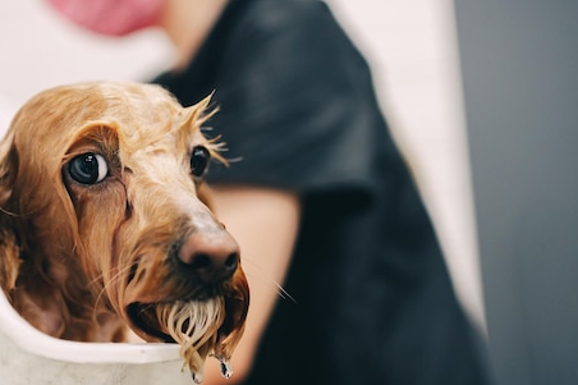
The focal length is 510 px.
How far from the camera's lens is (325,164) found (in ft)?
1.61

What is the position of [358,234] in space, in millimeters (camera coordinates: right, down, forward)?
(79, 48, 583)

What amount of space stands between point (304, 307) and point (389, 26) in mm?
763

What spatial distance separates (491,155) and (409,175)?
14cm

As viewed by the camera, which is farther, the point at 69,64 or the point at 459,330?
the point at 69,64

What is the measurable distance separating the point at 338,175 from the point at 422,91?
0.67m

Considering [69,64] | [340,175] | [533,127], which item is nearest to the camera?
[340,175]

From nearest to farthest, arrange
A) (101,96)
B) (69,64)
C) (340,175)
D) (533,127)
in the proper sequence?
(101,96) → (340,175) → (533,127) → (69,64)

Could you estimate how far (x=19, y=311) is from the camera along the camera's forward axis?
0.21m

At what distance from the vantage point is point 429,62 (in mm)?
1092

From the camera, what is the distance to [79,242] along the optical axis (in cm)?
20

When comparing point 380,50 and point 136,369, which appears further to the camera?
point 380,50

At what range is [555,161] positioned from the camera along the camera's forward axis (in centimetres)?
59

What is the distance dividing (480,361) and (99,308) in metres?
0.70

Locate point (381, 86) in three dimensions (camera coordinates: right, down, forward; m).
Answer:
(0.19, -0.22, 1.07)

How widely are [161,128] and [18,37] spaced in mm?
1060

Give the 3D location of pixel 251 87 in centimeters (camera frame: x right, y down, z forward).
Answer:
(-3, -9, 44)

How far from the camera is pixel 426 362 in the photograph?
0.59 metres

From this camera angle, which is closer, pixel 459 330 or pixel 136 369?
pixel 136 369

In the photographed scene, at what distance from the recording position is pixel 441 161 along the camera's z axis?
1088 mm

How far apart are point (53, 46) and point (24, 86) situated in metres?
0.12

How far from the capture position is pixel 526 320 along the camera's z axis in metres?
0.70

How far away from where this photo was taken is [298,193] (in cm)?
47
